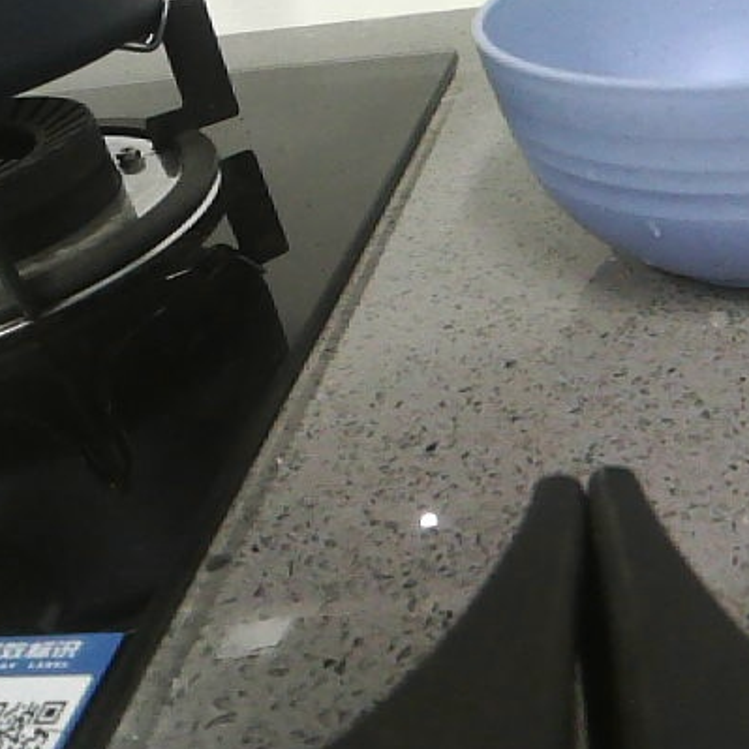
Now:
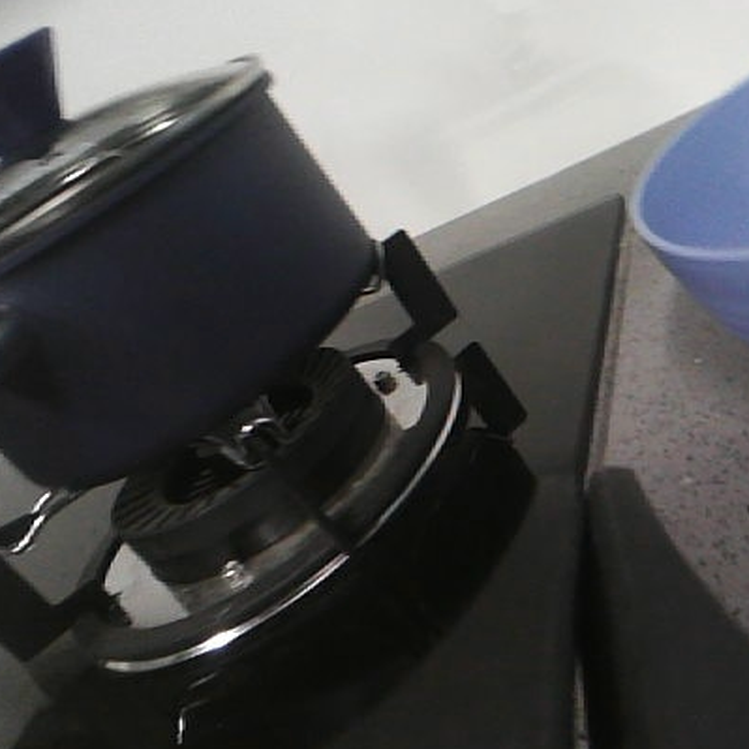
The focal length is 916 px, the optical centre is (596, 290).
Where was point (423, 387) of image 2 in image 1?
[175, 177]
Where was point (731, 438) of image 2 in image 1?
[507, 297]
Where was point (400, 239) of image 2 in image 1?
[194, 2]
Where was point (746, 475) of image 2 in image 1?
[513, 333]
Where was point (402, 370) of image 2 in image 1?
[155, 153]
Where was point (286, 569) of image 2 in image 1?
out of view
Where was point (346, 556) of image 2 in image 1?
[26, 321]
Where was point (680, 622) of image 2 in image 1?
on the gripper
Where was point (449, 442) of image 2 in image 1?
[189, 235]
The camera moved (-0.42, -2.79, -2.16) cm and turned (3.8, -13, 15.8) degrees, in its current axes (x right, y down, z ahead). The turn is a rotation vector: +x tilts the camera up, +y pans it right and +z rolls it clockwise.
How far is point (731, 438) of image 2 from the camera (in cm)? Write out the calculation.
Same point in image 1: (507, 297)
Lens distortion: small
Without the rotation = (507, 297) rotated by (-3.8, 13, -15.8) degrees = (727, 353)
Parallax in y = 353 − 438 = -85 px
Pixels from centre = 353 − 290 = 63 px
Depth = (focal length × move down − pixels from centre × move ahead) / parallax = (916 × (-2.79) − 63 × (-2.16)) / (-85) = (-2555.64 − (-136.08)) / (-85) = -2419.56 / (-85) = 28.5 cm
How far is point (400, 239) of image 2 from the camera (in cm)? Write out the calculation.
Same point in image 1: (194, 2)
Lens distortion: small
Without the rotation = (194, 2) rotated by (-3.8, 13, -15.8) degrees = (376, 168)
Parallax in y = 168 − 239 = -71 px
Pixels from centre = 168 − 290 = -122 px
Depth = (focal length × move down − pixels from centre × move ahead) / parallax = (916 × (-2.79) − (-122) × (-2.16)) / (-71) = (-2555.64 − 263.52) / (-71) = -2819.16 / (-71) = 39.7 cm
